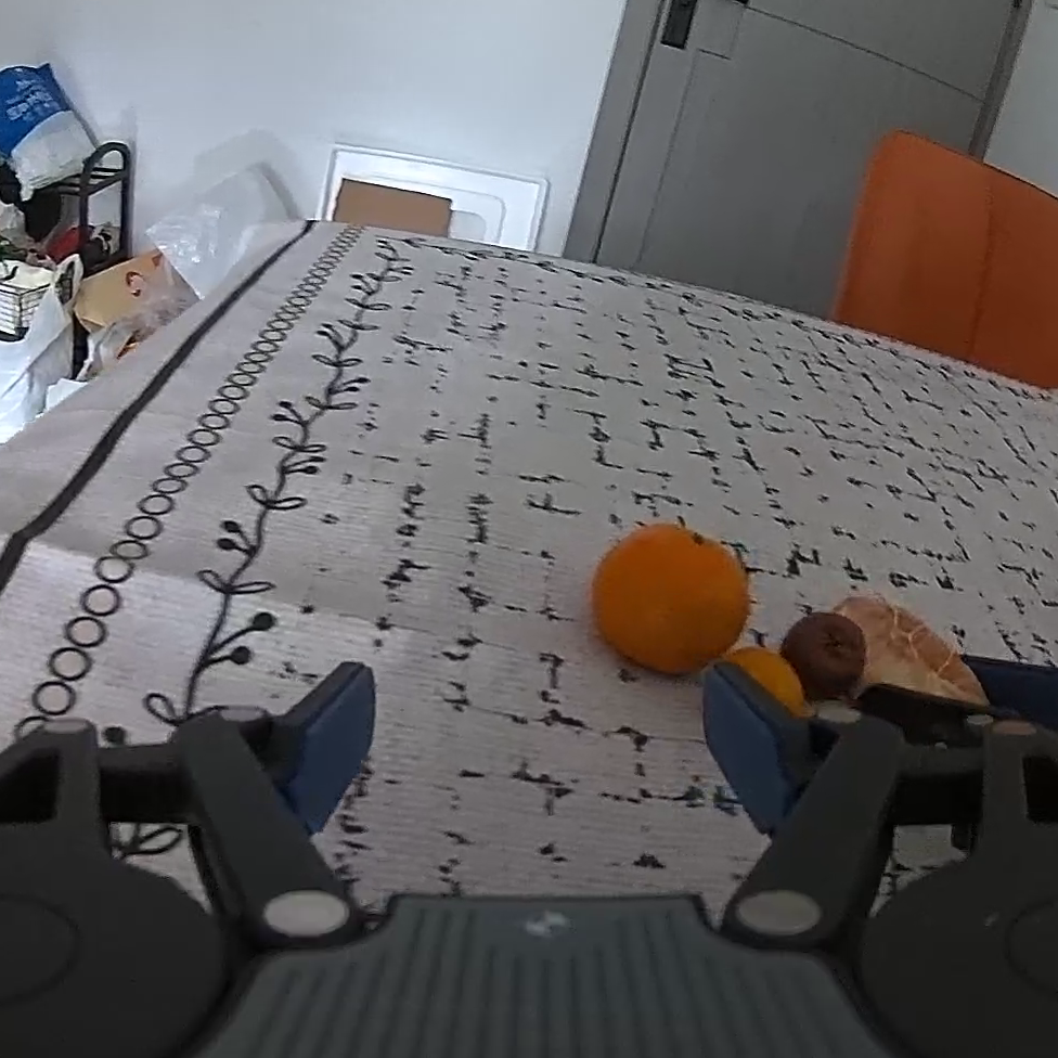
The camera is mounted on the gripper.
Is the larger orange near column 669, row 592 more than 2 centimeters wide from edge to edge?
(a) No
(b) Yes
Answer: (b) Yes
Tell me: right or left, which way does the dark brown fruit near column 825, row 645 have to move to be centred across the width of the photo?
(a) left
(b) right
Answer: (a) left
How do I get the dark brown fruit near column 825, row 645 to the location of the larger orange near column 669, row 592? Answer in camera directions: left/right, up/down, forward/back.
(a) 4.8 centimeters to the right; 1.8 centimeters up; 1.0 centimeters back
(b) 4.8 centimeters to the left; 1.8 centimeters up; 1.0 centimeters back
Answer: (b) 4.8 centimeters to the left; 1.8 centimeters up; 1.0 centimeters back
